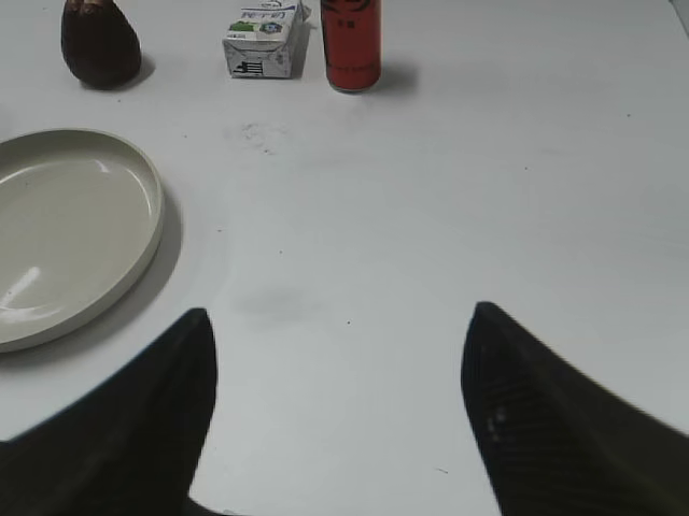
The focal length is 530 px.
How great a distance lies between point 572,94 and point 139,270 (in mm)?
422

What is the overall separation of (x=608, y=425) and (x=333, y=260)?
338 millimetres

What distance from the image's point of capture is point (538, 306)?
37.7cm

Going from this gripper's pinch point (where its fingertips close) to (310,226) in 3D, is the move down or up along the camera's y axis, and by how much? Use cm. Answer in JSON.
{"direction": "up", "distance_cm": 3.5}

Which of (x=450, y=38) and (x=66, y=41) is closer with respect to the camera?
(x=66, y=41)

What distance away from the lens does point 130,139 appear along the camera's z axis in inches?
19.75

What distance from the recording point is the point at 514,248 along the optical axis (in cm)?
40.7

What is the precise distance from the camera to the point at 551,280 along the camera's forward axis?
389mm

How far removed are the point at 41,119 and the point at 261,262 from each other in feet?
0.96

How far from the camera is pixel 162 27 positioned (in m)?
0.61

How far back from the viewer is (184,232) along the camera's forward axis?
430 mm

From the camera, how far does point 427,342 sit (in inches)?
14.32

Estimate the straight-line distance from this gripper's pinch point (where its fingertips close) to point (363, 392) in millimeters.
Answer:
236

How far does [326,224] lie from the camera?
430 millimetres

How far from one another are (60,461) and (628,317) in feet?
1.25

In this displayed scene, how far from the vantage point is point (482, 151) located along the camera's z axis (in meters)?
0.47

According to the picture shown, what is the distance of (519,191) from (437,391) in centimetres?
19.0

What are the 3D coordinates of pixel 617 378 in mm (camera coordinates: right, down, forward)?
(174, 91, 343)

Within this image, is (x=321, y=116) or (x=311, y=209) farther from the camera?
(x=321, y=116)

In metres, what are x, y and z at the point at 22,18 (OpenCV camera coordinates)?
(-0.391, -0.265, 0.640)

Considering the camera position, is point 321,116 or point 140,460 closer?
point 140,460

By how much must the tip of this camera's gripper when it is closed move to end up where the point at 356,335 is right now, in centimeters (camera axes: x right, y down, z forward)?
(0.8, 4.3, 24.8)

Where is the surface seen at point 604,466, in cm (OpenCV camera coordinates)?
(3.1, 2.7, 6.3)

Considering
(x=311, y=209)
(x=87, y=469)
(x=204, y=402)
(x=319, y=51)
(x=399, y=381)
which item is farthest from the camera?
(x=319, y=51)

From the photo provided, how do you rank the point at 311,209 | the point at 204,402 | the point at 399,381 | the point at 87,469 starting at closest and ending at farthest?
1. the point at 87,469
2. the point at 204,402
3. the point at 399,381
4. the point at 311,209

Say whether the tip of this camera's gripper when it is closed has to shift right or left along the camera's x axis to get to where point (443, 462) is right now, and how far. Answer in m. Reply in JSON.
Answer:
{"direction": "right", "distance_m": 0.058}

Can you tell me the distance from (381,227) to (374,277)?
0.161 ft
